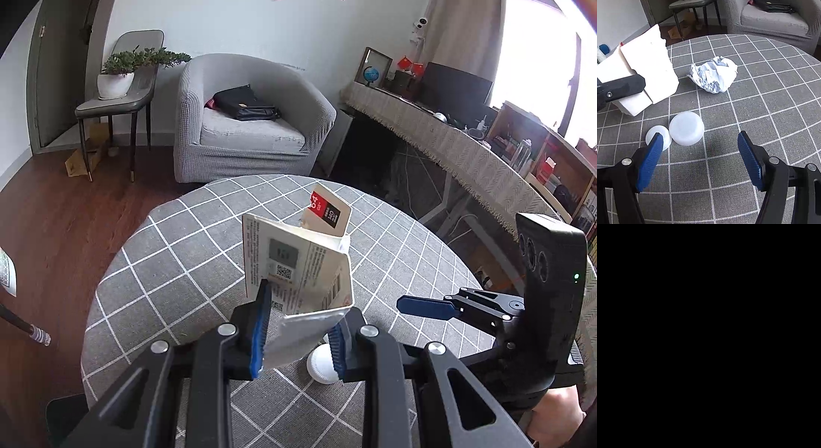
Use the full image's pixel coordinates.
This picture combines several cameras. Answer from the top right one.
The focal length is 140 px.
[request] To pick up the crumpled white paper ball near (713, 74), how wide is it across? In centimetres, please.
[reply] ~5.7 centimetres
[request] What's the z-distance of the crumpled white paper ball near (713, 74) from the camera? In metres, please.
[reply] ~0.164 metres
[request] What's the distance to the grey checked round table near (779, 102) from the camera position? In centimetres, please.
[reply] ~15.5 centimetres
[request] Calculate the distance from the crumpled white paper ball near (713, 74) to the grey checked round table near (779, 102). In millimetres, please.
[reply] ~91 millimetres
